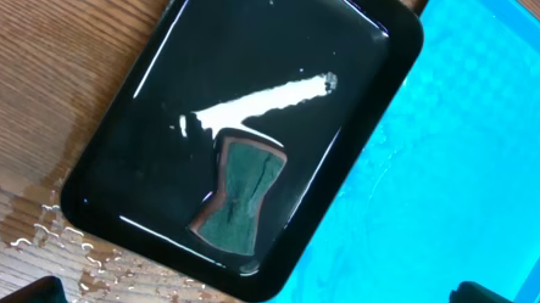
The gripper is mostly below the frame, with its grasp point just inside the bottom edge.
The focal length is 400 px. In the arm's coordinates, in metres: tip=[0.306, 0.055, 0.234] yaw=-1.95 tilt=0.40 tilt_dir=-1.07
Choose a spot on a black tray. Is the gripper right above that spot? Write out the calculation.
Black tray: pixel (274, 61)
Spot straight below the gripper: (180, 157)
Gap right in the image ≈ 0.078 m
Gap up in the image ≈ 0.079 m
Image right, in the arm's axes = (cos(yaw), sin(yaw)) = (cos(-1.95), sin(-1.95)) = (-0.370, -0.929)
Image up, in the arm's axes = (-sin(yaw), cos(yaw)) = (0.929, -0.370)
Move = gap right × image right + gap up × image up = 0.078 × (-0.370, -0.929) + 0.079 × (0.929, -0.370) = (0.045, -0.102) m
New position = tip + move = (0.306, 0.055) + (0.045, -0.102) = (0.351, -0.047) m
Length of the move = √(0.045² + (-0.102)²) = 0.111 m
Lined up (within 0.02 m)? 0.111 ≥ 0.02, so no
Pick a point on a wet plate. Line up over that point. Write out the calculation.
Wet plate: pixel (489, 163)
Spot straight below the gripper: (180, 157)
Gap right in the image ≈ 0.310 m
Gap up in the image ≈ -0.014 m
Image right, in the arm's axes = (cos(yaw), sin(yaw)) = (cos(-1.95), sin(-1.95)) = (-0.370, -0.929)
Image up, in the arm's axes = (-sin(yaw), cos(yaw)) = (0.929, -0.370)
Move = gap right × image right + gap up × image up = 0.310 × (-0.370, -0.929) + (-0.014) × (0.929, -0.370) = (-0.128, -0.283) m
New position = tip + move = (0.306, 0.055) + (-0.128, -0.283) = (0.178, -0.228) m
Length of the move = √((-0.128)² + (-0.283)²) = 0.311 m
Lined up to begin with (within 0.02 m)? 0.311 ≥ 0.02, so no
